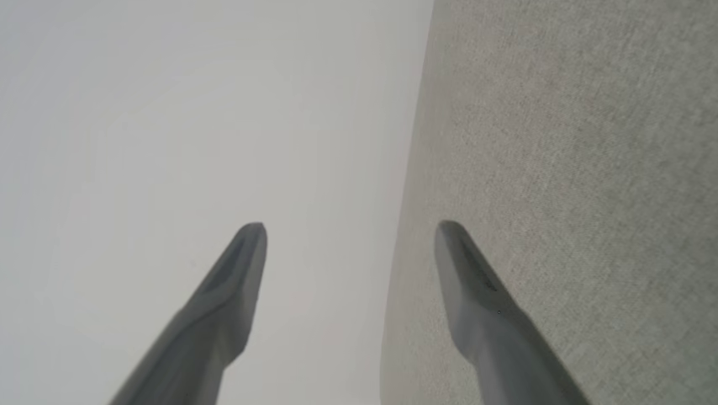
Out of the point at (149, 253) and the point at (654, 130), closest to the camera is the point at (654, 130).
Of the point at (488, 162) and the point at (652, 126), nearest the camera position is the point at (652, 126).
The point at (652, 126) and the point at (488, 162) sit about 10 cm from each other.
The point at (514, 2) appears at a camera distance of 20 cm.
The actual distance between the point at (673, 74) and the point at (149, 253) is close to 70 cm.
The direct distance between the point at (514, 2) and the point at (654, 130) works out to 10 cm.
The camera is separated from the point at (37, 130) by 52 cm.
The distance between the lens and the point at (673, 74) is 12 cm.
